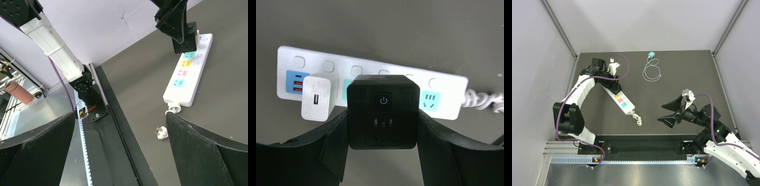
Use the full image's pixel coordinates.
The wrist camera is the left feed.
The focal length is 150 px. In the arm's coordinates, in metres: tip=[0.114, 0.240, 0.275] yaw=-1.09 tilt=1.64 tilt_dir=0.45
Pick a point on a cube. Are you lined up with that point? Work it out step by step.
Cube: at (185, 40)
Spot straight below the gripper: (170, 182)
Gap right in the image: about 0.128 m
Gap up in the image: about 0.291 m
Image right, in the arm's axes = (cos(yaw), sin(yaw)) = (cos(-1.09), sin(-1.09)) = (0.462, -0.887)
Image up, in the arm's axes = (-sin(yaw), cos(yaw)) = (0.887, 0.462)
Move = gap right * image right + gap up * image up = 0.128 * (0.462, -0.887) + 0.291 * (0.887, 0.462) = (0.317, 0.021) m
New position = tip + move = (0.114, 0.240) + (0.317, 0.021) = (0.431, 0.261) m
Distance to move = sqrt(0.317^2 + 0.021^2) = 0.318 m
Lined up (within 0.02 m)? 0.318 >= 0.02, so no
